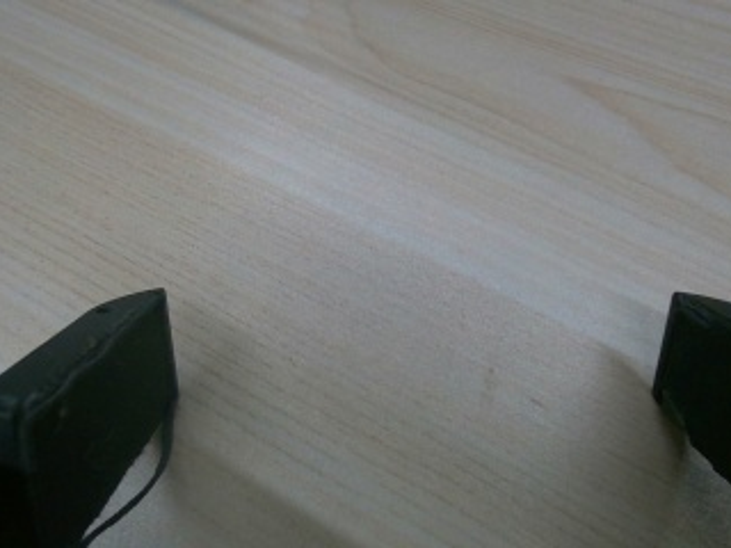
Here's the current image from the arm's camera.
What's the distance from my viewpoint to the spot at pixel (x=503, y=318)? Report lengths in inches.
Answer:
4.1
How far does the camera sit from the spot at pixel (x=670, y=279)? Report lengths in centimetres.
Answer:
10.9
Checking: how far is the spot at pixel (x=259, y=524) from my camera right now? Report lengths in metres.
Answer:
0.088
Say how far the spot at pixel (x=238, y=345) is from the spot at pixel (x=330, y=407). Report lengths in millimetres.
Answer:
23
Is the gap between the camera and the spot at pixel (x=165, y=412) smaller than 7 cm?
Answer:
no
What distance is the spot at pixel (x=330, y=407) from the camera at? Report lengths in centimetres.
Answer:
9.7
